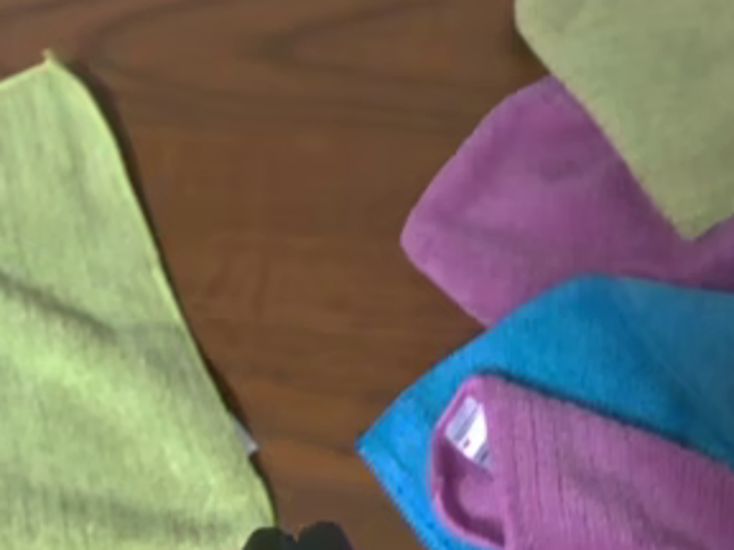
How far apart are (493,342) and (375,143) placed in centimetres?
12.9

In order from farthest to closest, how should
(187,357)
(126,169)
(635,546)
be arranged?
1. (126,169)
2. (187,357)
3. (635,546)

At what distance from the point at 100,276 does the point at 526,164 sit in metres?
0.213

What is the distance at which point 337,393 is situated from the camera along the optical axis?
372 millimetres

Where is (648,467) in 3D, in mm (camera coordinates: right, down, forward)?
(105, 73, 322)

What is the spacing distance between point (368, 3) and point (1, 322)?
26.6 cm

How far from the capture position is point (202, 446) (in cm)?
35.8

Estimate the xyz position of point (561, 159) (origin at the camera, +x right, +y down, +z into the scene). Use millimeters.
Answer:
(91, -55, 403)

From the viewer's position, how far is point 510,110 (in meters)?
0.413

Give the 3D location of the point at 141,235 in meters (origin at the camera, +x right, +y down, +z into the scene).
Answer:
(-0.114, -0.020, 0.408)

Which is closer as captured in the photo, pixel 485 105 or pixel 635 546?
pixel 635 546

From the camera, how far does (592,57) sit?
1.329ft

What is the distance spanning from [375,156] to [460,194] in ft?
0.179

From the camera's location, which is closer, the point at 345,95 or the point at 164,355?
the point at 164,355

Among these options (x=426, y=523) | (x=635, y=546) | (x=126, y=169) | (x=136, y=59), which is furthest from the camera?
(x=136, y=59)

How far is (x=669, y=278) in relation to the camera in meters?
0.367

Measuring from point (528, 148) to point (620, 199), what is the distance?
0.050 metres

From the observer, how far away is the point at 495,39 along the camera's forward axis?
0.459m

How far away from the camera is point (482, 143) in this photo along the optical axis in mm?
408

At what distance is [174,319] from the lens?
0.388 meters

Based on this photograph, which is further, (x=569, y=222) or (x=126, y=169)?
(x=126, y=169)

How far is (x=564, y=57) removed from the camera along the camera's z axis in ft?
1.351

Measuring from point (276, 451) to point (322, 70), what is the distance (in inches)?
8.37
